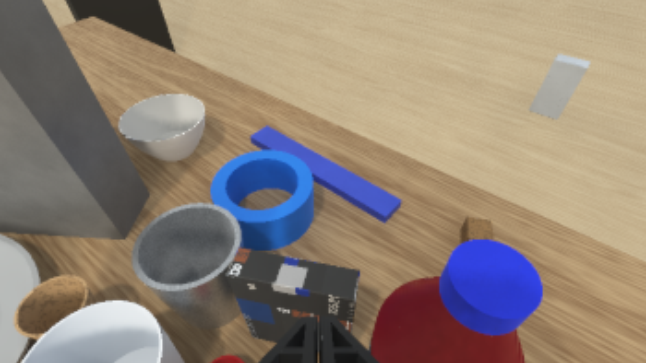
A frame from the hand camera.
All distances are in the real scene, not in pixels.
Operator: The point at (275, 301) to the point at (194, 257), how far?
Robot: about 5 inches
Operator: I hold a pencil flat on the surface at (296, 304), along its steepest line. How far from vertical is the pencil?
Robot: about 0 deg
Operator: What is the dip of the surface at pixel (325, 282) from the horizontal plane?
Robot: about 1 deg
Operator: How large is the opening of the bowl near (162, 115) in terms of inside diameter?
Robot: about 4 inches
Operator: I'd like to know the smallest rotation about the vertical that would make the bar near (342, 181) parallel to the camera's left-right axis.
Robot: about 40 deg
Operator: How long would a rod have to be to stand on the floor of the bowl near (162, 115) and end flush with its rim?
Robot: about 2 inches
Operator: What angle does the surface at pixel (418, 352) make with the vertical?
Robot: about 27 deg
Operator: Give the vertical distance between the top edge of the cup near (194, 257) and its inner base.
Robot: about 3 inches
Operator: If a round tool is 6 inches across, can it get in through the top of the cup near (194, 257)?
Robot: no
